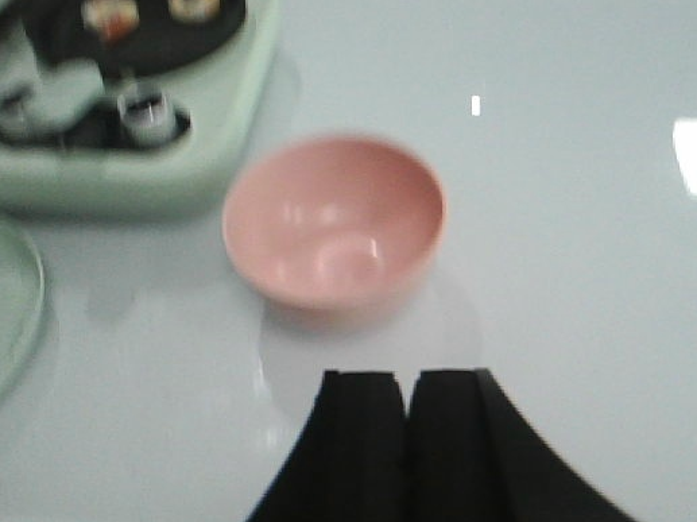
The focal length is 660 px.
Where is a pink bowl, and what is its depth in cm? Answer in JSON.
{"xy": [335, 221], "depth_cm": 45.1}
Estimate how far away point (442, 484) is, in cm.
8.3
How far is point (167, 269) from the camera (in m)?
0.445
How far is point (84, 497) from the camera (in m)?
0.344
